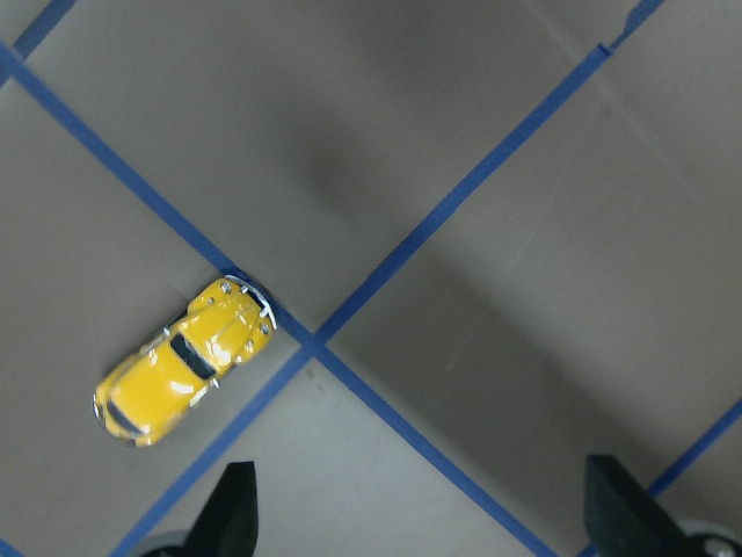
Q: Is the car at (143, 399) leftwards compared to the claw? Yes or no?
A: yes
Q: Along the approach vector, what's the offset from the TCP to the car? [cm]
A: 13.1 cm
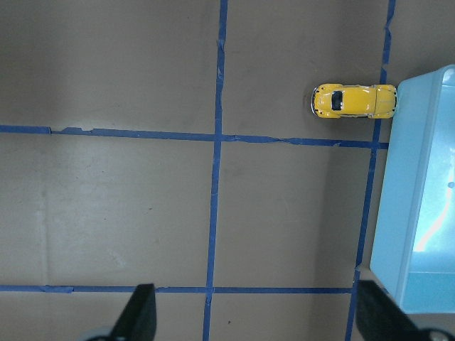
Q: Is the car leftwards compared to the claw? Yes or no?
A: no
Q: Along the approach vector, what's the offset from the TCP to the car? [cm]
A: 30.7 cm
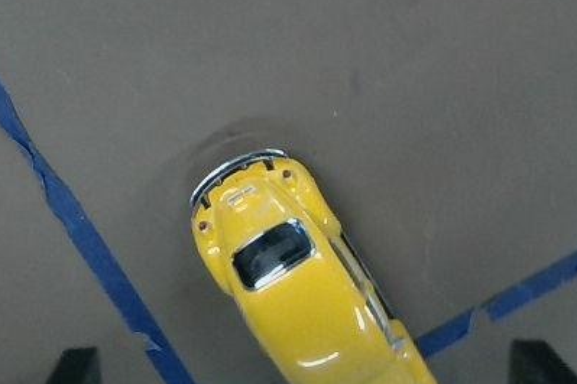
Q: Along the approach vector, what's the offset from the TCP to the car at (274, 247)? [cm]
A: 6.3 cm
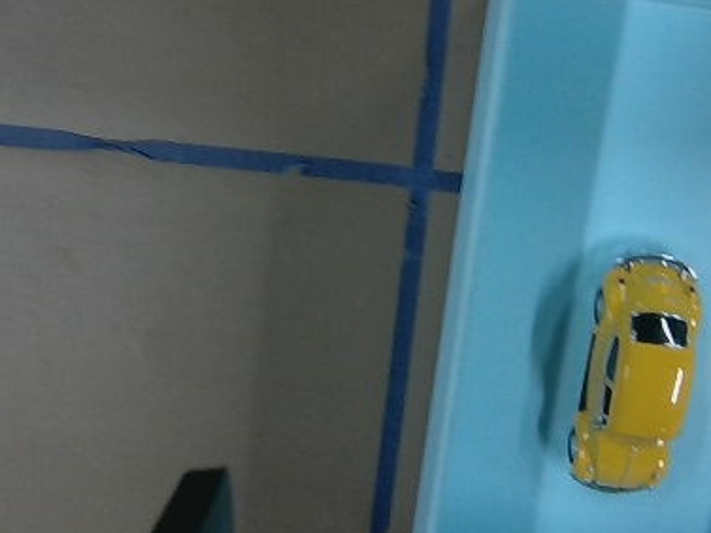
Q: Along the approach vector, what's the offset from the TCP to the car? [cm]
A: 23.3 cm
